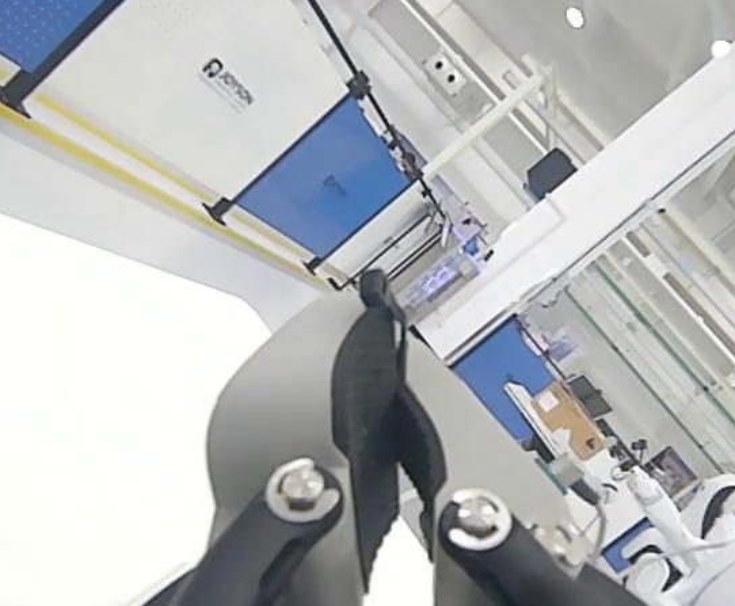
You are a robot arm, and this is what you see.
In this photo, of the spot at (58, 137) and the spot at (654, 412), the more distant one is the spot at (654, 412).
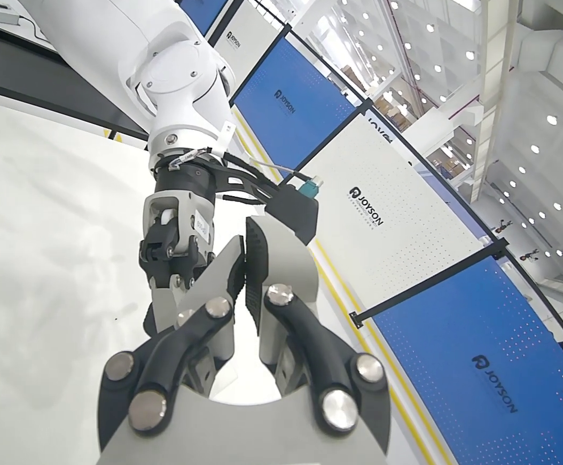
In this photo, of the spot at (437, 374) and the spot at (322, 14), the more distant one is the spot at (322, 14).
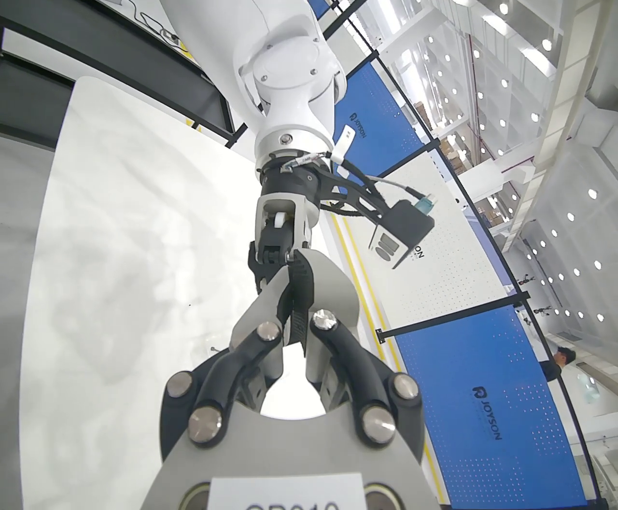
In this photo, of the spot at (506, 31) and the spot at (204, 319), the more distant one is the spot at (506, 31).
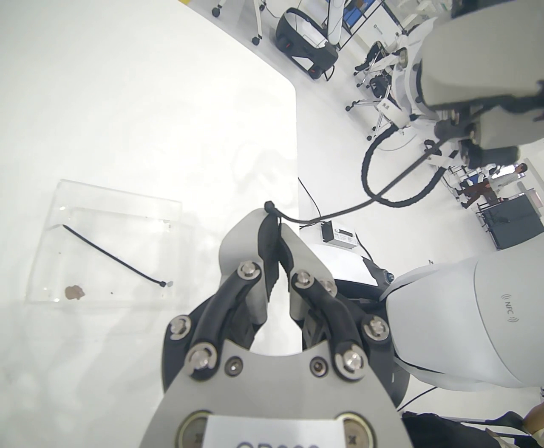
In this photo, of the spot at (322, 247) and the spot at (188, 180), the more distant one is the spot at (322, 247).
